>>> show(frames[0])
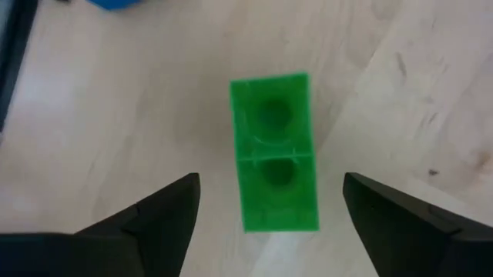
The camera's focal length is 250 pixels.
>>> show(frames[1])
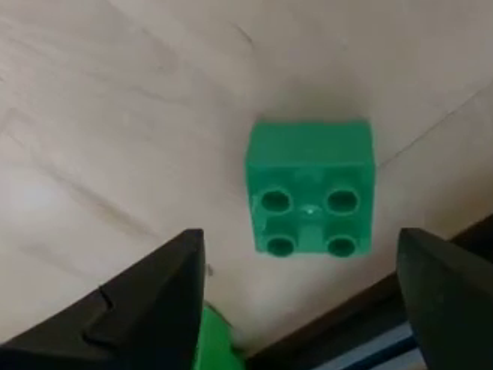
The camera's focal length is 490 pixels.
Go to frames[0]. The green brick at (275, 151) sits 10.7 centimeters from the camera.
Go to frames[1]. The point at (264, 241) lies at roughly 12.9 centimeters from the camera.
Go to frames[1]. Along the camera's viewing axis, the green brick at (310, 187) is 11.8 centimeters out.
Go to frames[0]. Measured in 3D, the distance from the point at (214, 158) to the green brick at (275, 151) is 4.7 centimeters.
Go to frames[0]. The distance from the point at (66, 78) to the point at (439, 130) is 21.0 centimeters.
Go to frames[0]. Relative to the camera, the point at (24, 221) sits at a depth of 16.8 centimeters.
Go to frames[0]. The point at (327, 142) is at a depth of 13.1 centimeters.
